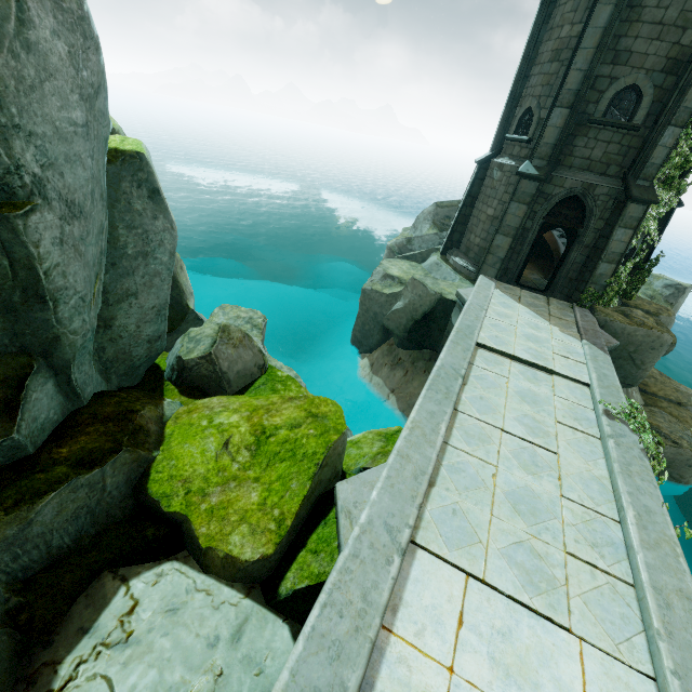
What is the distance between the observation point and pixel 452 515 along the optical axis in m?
4.93

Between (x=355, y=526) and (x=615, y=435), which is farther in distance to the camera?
(x=615, y=435)

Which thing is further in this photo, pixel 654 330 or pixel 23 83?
pixel 654 330

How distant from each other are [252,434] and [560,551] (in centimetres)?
477

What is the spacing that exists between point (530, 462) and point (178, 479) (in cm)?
574

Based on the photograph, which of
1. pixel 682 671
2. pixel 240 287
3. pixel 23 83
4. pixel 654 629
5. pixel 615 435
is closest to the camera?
pixel 23 83

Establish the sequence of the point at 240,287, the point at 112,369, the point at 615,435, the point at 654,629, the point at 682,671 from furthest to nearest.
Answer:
1. the point at 240,287
2. the point at 615,435
3. the point at 112,369
4. the point at 654,629
5. the point at 682,671

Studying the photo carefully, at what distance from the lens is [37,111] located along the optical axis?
11.1 feet

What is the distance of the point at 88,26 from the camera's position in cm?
384

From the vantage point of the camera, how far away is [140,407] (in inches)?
212

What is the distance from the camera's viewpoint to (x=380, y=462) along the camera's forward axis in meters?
6.67

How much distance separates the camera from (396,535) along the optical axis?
4348mm

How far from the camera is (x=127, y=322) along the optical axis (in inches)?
243

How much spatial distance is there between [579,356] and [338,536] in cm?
862

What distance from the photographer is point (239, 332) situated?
770 centimetres

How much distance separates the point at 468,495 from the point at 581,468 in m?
2.44

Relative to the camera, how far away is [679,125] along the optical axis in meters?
10.5

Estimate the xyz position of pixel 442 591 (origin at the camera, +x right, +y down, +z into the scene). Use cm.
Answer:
(115, 292, 411)

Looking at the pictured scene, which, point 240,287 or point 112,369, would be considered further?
point 240,287

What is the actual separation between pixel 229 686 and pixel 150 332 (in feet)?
18.1

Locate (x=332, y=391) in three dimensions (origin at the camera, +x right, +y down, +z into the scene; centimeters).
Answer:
(-60, 206, 1548)

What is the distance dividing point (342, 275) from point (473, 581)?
101 ft

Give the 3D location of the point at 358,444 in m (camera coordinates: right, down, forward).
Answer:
(0.27, 2.16, 7.55)
